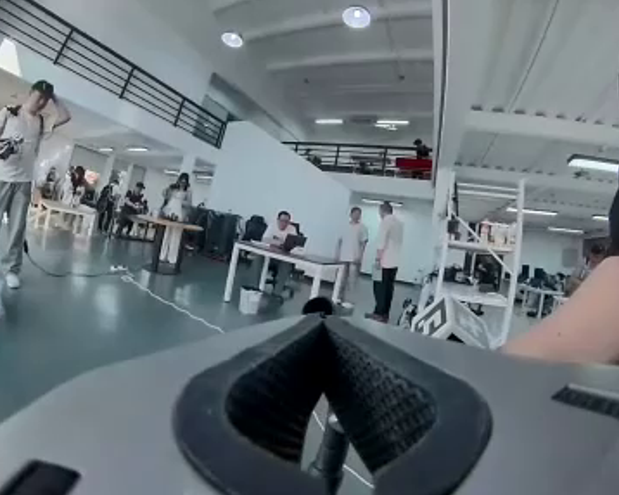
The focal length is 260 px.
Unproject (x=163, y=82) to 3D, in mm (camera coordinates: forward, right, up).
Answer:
(4881, -3521, 3699)

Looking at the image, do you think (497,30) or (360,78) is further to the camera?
(360,78)

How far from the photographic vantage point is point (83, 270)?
268.7cm

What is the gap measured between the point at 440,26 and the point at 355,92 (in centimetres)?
714.3

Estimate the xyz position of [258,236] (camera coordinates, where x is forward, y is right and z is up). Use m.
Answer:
(6.035, -1.182, 0.243)

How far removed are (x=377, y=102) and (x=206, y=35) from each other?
5905mm

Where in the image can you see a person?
(12, 184)

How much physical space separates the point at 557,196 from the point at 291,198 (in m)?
5.957

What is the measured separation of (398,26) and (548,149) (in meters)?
4.592

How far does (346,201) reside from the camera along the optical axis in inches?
212.15

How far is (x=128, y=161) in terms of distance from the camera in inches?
274.50

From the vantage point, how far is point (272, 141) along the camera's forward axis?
241.23 inches

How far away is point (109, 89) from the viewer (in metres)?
3.921

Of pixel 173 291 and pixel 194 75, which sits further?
pixel 194 75

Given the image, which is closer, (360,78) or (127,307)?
(127,307)

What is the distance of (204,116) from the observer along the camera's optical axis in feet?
21.305

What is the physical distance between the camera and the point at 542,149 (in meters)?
2.672

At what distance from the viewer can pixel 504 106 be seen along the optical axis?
205.3cm
